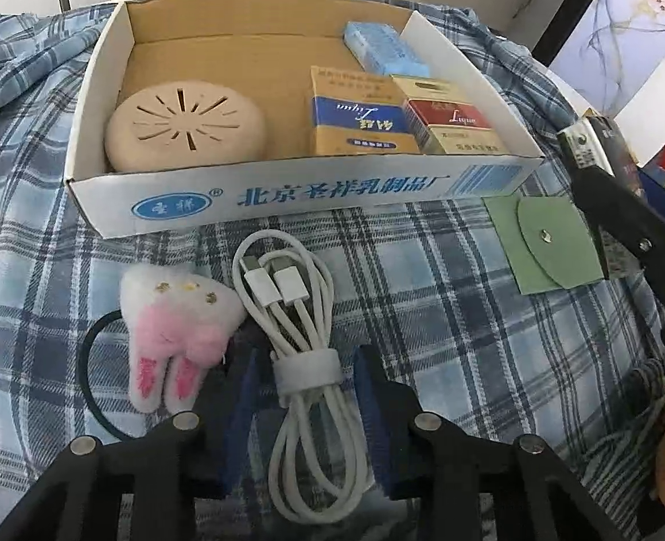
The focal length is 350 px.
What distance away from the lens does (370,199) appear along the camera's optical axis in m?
0.163

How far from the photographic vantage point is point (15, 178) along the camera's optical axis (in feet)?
0.409

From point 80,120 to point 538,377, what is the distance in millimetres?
243

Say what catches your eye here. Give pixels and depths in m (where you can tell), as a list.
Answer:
- green pouch (544, 243): 0.194 m
- coiled white cable (307, 370)
- blue pack (384, 49): 0.213 m
- round beige disc (185, 128): 0.145 m
- cardboard box (307, 204): 0.152 m

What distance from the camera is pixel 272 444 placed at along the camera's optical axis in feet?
0.380

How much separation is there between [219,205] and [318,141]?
0.195 feet

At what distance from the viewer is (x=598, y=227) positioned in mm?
115

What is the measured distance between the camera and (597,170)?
0.100m

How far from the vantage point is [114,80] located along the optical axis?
0.152 meters

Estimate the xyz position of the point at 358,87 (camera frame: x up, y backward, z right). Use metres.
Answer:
(0.108, -0.188, 0.017)

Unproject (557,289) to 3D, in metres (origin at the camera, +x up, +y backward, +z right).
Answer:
(-0.012, -0.187, 0.141)

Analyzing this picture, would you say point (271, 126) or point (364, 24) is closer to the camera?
point (271, 126)

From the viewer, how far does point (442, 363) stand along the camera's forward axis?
14.7 cm

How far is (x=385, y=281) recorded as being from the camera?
0.158m

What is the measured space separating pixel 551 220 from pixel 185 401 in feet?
0.778

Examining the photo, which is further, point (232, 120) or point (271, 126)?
point (271, 126)

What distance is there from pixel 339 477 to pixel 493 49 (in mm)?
352
